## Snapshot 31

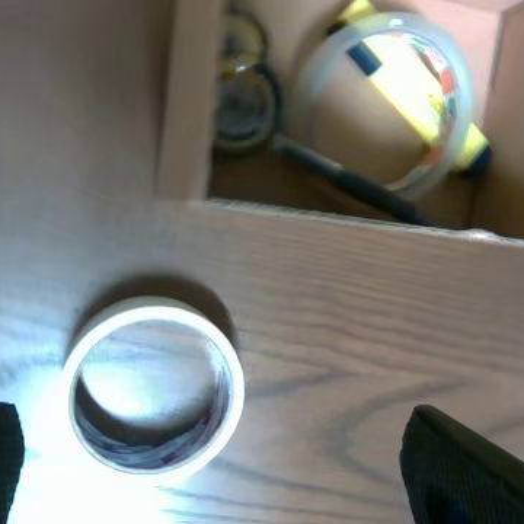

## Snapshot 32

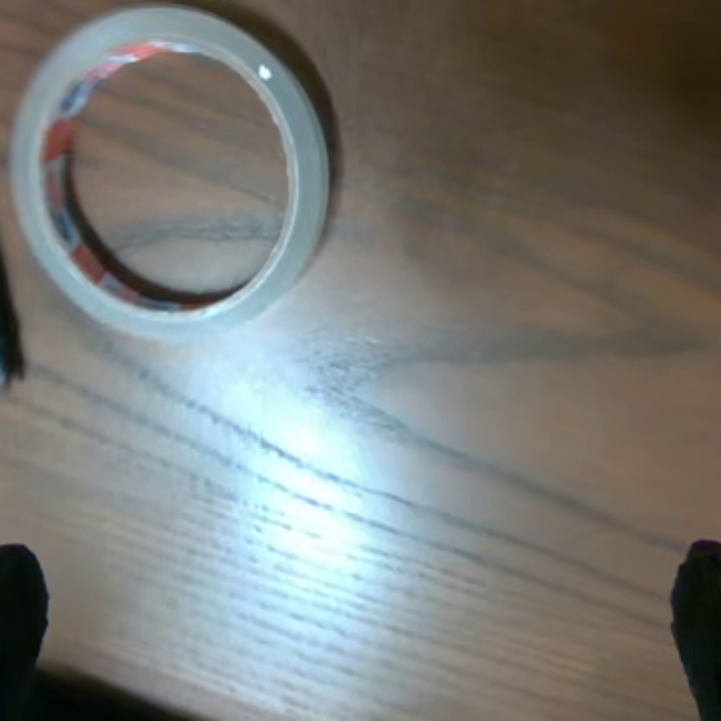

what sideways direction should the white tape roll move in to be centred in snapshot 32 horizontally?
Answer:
right
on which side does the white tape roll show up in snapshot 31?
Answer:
left
